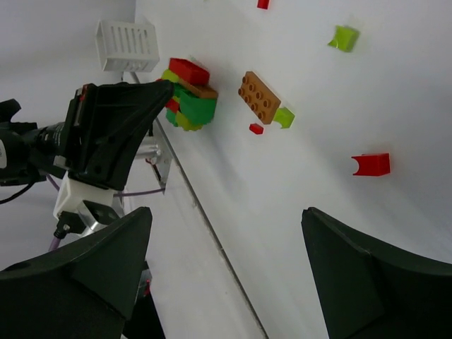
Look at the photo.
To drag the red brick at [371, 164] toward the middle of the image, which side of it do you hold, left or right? Left.
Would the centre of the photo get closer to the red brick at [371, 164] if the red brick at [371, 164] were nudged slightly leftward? Yes.
